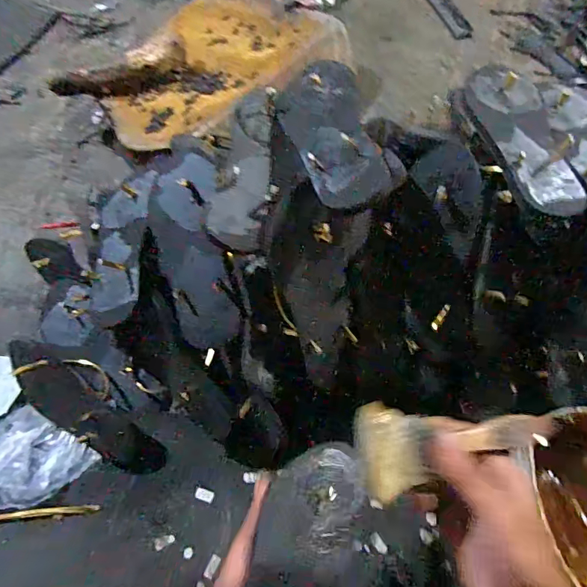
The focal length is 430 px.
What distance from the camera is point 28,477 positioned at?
0.621 meters

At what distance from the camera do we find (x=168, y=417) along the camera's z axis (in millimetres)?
638

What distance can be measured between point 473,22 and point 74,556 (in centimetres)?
120.9

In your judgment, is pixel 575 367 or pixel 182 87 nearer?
pixel 575 367

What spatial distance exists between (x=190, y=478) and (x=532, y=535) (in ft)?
1.494

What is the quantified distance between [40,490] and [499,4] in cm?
124.8

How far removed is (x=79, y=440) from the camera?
2.089 ft

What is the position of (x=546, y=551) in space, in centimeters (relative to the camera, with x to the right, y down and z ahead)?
(16.3, 16.5, 25.5)

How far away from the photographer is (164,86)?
0.893 metres

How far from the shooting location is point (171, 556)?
55.9cm

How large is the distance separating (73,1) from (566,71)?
118.1 cm

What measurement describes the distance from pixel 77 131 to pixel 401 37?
2.552 feet

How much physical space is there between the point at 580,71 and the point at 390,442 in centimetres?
91.8

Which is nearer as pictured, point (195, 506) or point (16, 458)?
point (195, 506)

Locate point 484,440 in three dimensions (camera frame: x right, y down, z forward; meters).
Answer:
(0.139, 0.106, 0.295)

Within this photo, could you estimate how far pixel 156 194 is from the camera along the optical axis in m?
0.554

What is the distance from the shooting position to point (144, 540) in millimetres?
577

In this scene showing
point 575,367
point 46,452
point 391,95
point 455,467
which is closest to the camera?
point 455,467

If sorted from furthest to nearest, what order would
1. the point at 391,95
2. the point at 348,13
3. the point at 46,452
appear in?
the point at 348,13
the point at 391,95
the point at 46,452

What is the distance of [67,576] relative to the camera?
0.580m

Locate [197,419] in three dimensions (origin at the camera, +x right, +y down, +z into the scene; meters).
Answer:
(-0.128, 0.177, 0.623)

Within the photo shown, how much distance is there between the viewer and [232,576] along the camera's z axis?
37.7cm

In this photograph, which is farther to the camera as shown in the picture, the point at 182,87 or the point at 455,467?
the point at 182,87
